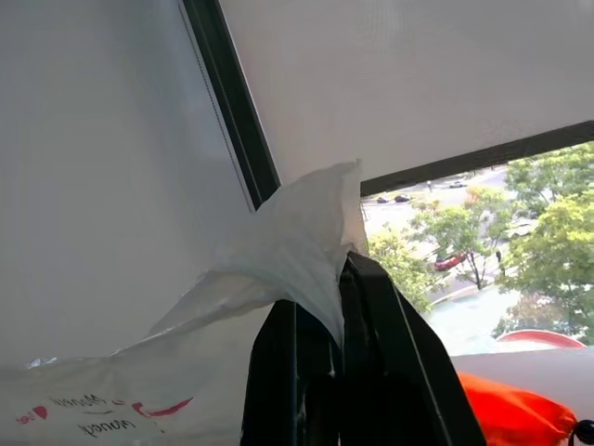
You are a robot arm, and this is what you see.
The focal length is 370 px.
* **Euclidean the bag near (298, 252)–pixel (406, 142):** 63.6 centimeters
* **the bag near (298, 252) camera depth:** 8.4 centimeters
* **pixel (312, 243) distance from viewpoint:** 8.6 centimeters
* **nearer to lens (pixel (236, 177) / pixel (317, 330)):** pixel (317, 330)
* **pixel (243, 158) z-depth:** 75.4 centimeters
